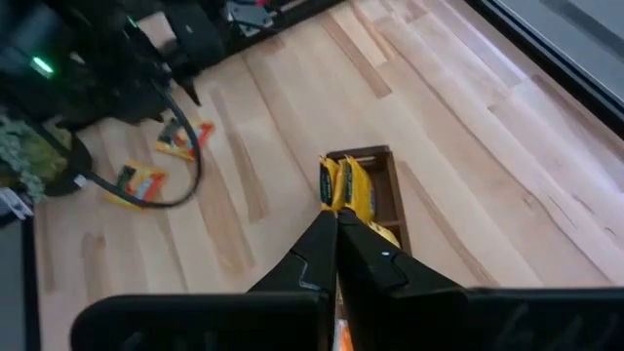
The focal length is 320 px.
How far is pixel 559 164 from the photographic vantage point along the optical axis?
0.368 meters

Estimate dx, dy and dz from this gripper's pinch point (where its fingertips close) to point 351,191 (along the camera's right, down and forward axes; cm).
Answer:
(3.1, 0.0, 21.0)

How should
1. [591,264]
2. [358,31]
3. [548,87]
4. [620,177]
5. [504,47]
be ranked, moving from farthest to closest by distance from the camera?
[358,31] → [504,47] → [548,87] → [620,177] → [591,264]

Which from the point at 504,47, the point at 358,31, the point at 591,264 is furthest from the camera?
the point at 358,31

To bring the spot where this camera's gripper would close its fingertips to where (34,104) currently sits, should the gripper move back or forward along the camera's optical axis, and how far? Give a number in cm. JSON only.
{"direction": "forward", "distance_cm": 13.6}

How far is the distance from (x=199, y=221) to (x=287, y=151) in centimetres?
14.7

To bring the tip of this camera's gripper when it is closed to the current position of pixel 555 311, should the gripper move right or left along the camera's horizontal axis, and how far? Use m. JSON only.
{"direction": "right", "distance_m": 0.016}

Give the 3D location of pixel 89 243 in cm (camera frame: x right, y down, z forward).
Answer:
(-29.8, 9.5, 42.2)

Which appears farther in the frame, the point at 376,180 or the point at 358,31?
the point at 358,31

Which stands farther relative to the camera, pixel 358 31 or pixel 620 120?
pixel 358 31

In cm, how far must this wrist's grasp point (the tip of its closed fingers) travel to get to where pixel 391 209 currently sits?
24.8

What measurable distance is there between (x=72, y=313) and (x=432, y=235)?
0.444m

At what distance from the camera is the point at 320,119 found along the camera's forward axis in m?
0.446

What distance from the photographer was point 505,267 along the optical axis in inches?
13.14

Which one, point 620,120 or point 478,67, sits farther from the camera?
point 478,67

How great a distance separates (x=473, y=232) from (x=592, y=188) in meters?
0.143

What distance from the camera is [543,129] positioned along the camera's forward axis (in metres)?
0.389

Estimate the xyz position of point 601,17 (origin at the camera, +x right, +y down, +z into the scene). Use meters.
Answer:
(0.403, -0.216, 0.436)

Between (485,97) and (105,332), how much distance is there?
0.477 m

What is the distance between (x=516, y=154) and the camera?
38.1 centimetres

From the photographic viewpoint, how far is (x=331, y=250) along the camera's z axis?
7.6cm

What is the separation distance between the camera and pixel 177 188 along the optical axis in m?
0.436

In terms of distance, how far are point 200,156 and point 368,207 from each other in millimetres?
251

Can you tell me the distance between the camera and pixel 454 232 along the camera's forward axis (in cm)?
35.6

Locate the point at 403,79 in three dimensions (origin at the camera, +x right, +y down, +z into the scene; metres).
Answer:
(0.132, -0.133, 0.451)

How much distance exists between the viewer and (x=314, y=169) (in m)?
0.416

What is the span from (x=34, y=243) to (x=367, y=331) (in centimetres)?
54.0
